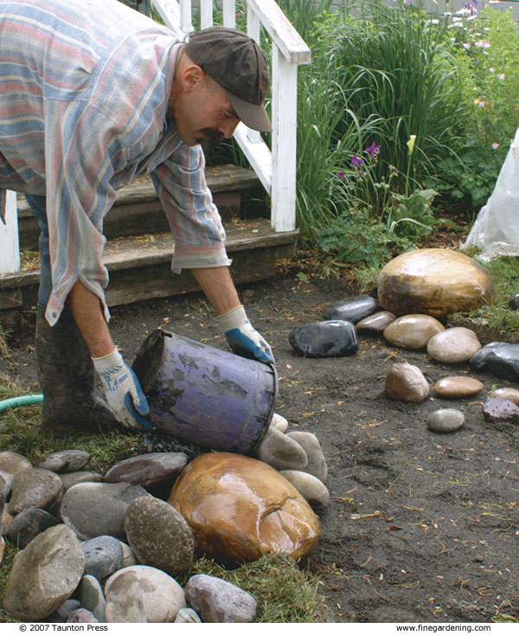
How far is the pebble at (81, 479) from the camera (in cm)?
235.4
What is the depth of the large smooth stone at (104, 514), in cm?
211.7
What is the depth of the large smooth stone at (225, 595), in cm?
181.0
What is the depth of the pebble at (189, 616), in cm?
177.9
